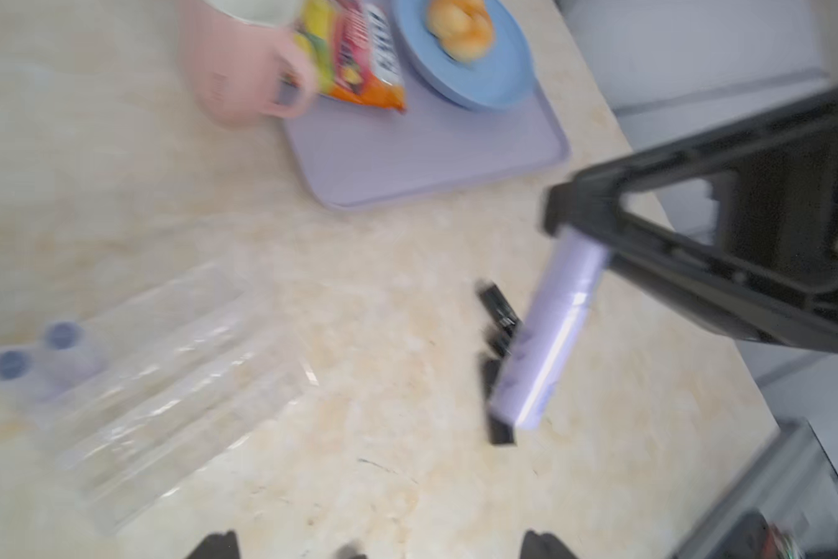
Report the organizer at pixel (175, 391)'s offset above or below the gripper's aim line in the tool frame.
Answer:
Down: 9.0 cm.
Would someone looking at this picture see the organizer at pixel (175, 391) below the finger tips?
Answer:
No.
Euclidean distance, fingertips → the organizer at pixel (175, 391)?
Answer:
23.4 cm.
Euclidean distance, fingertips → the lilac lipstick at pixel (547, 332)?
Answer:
6.8 cm.
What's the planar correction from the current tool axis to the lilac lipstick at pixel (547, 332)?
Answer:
Right: 4.8 cm and up: 3.2 cm.
